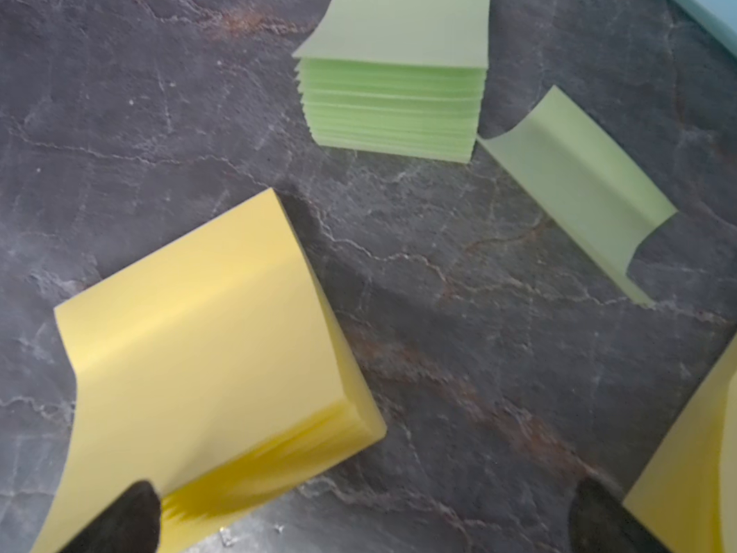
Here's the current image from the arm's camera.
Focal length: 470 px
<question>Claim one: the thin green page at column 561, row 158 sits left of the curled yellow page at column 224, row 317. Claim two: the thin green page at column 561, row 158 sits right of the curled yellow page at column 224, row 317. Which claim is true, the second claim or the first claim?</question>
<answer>the second claim</answer>
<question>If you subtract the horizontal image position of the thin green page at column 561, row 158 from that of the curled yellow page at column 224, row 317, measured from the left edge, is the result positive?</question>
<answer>no</answer>
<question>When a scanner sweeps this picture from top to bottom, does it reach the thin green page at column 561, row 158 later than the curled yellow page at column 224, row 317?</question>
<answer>no</answer>
